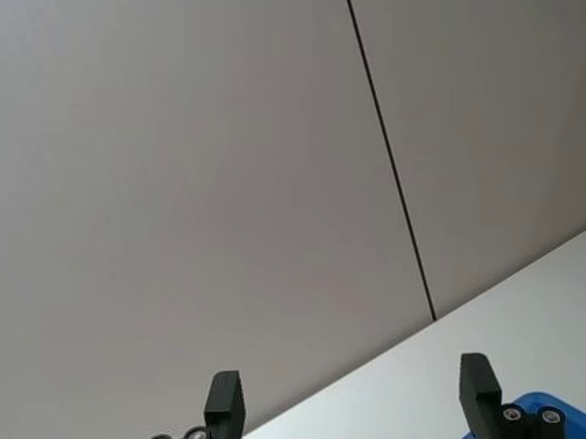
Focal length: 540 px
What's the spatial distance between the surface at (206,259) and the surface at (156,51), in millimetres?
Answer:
Somewhere around 184 mm.
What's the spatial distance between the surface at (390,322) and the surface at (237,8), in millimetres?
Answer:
Somewhere around 357 mm.
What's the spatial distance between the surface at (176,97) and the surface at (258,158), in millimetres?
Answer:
Somewhere around 90 mm.
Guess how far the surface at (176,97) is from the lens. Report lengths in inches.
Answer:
Looks like 18.0 in.
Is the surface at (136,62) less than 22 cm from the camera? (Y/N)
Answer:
N.
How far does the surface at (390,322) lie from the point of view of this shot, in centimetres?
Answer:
It's roughly 58.8 cm from the lens.
